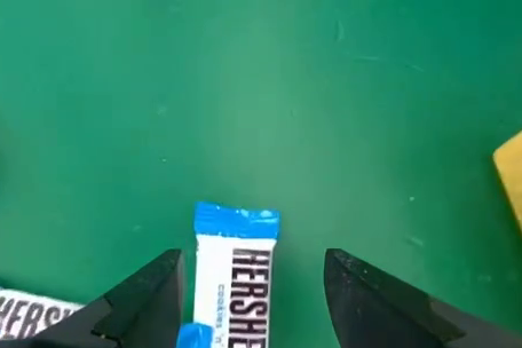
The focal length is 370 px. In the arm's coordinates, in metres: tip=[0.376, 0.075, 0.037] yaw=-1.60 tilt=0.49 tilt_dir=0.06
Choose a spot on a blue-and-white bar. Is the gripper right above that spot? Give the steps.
Blue-and-white bar: pixel (234, 300)
Going straight down, the gripper lands at: (253, 265)
Offset right in the image ~ -0.007 m
Offset up in the image ~ -0.013 m
Image right, in the arm's axes = (cos(yaw), sin(yaw)) = (cos(-1.60), sin(-1.60)) = (-0.029, -1.000)
Image up, in the arm's axes = (-sin(yaw), cos(yaw)) = (1.000, -0.029)
Move = offset right * image right + offset up * image up = -0.007 * (-0.029, -1.000) + (-0.013) * (1.000, -0.029) = (-0.013, 0.007) m
New position = tip + move = (0.376, 0.075) + (-0.013, 0.007) = (0.363, 0.082) m
Distance to move = sqrt((-0.013)**2 + 0.007**2) = 0.015 m
Lined up (within 0.02 m)? 0.015 < 0.02, so yes
